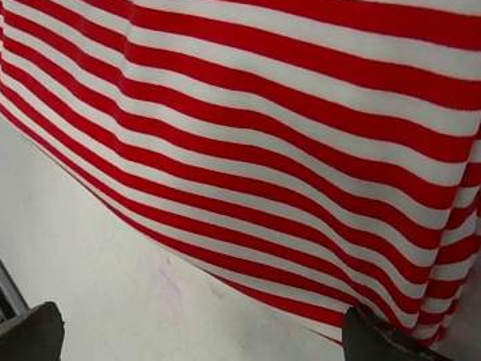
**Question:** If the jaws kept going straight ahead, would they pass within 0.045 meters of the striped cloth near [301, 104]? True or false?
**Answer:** false

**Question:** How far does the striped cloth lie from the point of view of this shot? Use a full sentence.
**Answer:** The range from the camera to the striped cloth is 0.116 meters.

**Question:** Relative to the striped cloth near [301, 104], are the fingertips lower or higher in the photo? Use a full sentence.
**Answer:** The fingertips are lower in the photo.

